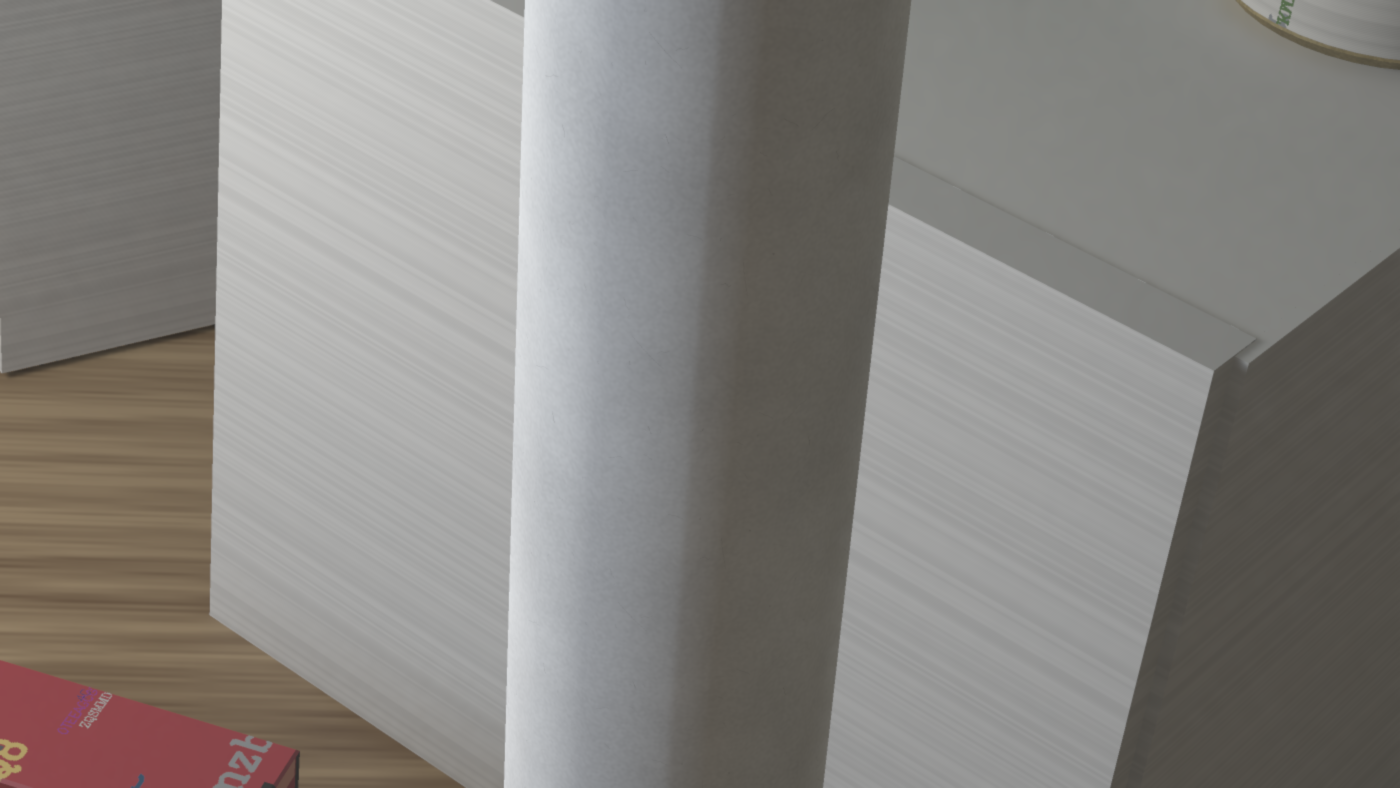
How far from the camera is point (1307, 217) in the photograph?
723 mm

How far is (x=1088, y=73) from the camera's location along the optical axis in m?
0.767

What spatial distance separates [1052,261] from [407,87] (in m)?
0.189

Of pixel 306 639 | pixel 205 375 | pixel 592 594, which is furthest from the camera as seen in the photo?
pixel 205 375

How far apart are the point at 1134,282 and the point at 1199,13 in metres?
0.133

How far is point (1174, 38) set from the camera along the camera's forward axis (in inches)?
30.96

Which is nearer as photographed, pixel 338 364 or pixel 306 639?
pixel 338 364

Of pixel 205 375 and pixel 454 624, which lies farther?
pixel 205 375

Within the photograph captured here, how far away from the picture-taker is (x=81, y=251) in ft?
3.363

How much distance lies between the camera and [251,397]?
0.894 m

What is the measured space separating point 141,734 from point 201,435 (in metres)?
0.258

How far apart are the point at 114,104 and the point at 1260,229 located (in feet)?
1.399

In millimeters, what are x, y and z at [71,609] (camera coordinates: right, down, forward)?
(-190, 65, 949)

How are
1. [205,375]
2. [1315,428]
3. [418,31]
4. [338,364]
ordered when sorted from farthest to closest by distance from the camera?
[205,375]
[338,364]
[418,31]
[1315,428]

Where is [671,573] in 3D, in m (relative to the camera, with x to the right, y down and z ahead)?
(-0.004, 0.028, 0.484)

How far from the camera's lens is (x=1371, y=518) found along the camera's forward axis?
79.5cm

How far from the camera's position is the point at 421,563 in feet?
2.868

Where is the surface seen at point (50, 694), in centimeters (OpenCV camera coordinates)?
(-16.3, 7.5, 78.6)

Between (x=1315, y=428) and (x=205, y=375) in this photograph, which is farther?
(x=205, y=375)

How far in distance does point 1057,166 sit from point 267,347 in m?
0.256

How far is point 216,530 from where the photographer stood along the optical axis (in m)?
0.932

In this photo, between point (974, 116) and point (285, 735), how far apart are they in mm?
301

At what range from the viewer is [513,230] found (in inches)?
31.20
